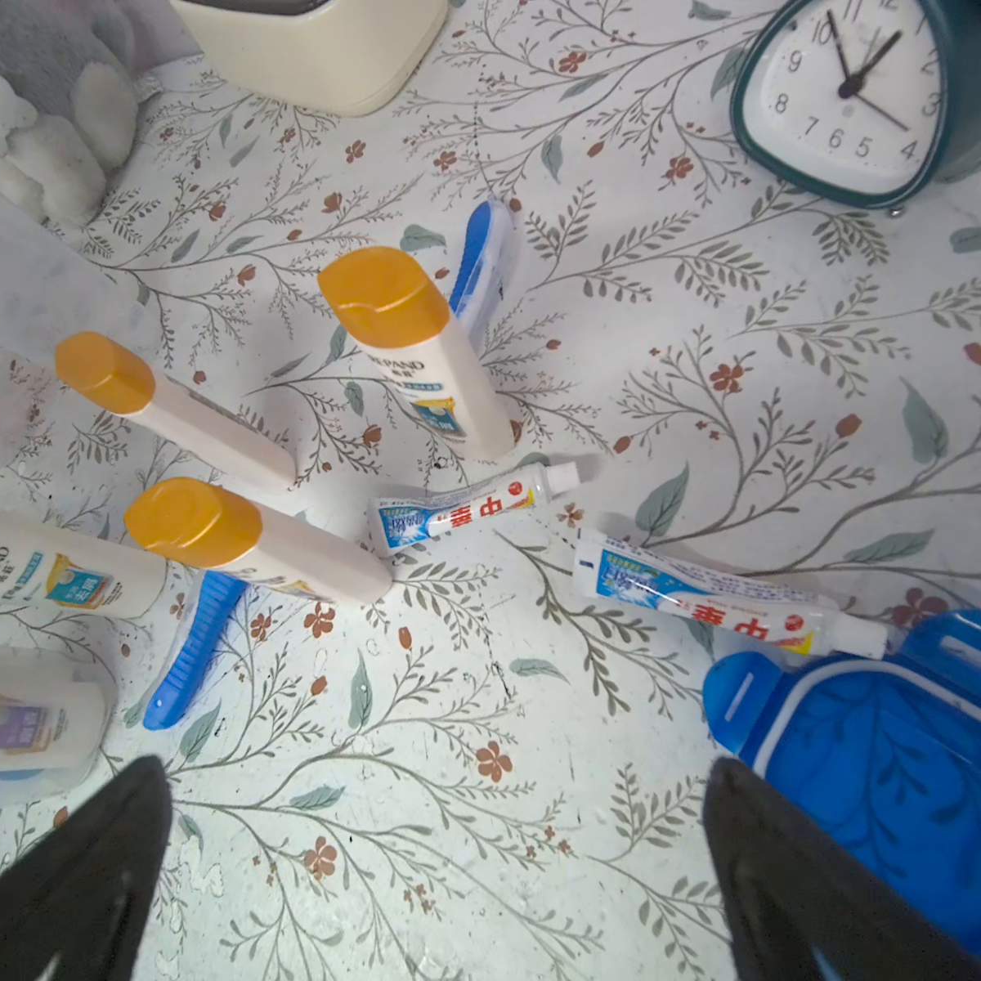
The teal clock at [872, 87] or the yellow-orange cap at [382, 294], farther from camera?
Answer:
teal clock
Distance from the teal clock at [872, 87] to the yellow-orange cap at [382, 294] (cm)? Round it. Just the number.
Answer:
21
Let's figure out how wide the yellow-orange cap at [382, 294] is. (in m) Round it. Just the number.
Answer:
0.03
